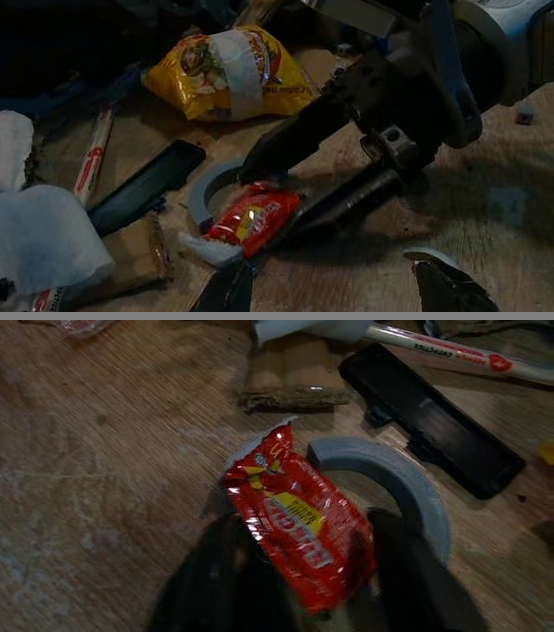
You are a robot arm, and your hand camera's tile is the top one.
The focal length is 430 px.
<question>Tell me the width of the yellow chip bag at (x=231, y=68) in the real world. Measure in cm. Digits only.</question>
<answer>6.3</answer>
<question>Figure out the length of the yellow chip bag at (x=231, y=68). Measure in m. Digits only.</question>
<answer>0.112</answer>
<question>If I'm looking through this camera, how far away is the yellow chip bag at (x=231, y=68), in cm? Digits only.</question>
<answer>28.7</answer>
